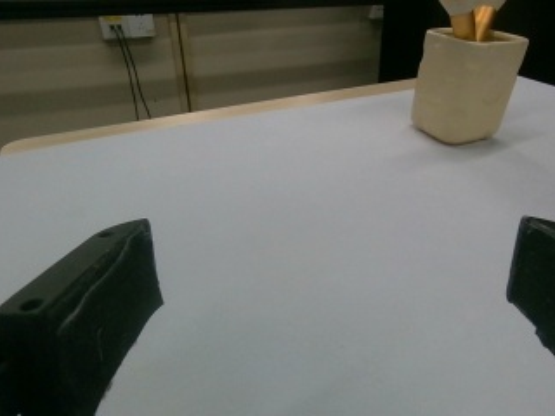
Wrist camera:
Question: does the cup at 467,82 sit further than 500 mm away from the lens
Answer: nope

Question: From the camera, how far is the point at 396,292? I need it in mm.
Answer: 235 mm

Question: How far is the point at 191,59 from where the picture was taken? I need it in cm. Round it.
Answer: 147 cm

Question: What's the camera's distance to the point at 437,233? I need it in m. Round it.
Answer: 0.28 m

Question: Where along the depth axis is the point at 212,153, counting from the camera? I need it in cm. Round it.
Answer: 40 cm

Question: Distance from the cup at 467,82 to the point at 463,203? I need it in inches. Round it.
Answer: 5 in

